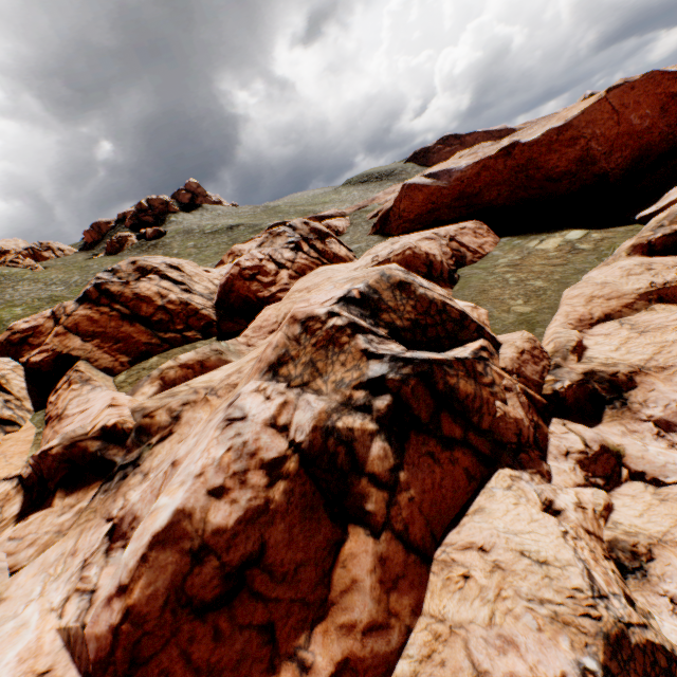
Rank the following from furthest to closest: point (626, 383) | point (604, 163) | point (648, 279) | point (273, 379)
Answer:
point (604, 163) > point (648, 279) > point (626, 383) > point (273, 379)

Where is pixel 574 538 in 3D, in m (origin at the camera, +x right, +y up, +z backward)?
(5.15, -4.37, -7.37)

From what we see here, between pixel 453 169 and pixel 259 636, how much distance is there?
134 feet

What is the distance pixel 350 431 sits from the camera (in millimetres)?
8711

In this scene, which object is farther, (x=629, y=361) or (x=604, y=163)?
(x=604, y=163)

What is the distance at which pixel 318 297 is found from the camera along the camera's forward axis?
13.7 meters

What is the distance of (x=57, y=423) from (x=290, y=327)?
17.7m

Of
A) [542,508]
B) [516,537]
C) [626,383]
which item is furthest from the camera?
[626,383]

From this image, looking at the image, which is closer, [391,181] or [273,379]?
[273,379]

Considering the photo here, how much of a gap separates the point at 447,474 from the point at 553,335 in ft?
29.6

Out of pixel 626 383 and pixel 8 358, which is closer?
pixel 626 383

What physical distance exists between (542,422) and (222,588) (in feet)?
35.0

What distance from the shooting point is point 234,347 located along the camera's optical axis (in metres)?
23.7

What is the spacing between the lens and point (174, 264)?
33000 millimetres

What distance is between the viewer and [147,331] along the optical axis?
2695 centimetres

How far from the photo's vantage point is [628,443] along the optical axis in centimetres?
1055

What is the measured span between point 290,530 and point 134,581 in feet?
10.1

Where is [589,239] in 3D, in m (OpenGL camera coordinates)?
(19.70, 7.76, -26.55)

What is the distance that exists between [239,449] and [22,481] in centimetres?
1487

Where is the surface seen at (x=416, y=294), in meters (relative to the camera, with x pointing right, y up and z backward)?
(3.02, 1.71, -13.16)

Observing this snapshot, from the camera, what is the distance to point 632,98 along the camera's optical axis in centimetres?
3125

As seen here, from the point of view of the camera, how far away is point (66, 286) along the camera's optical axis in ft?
170

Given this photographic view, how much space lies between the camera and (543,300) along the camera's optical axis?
2062 centimetres
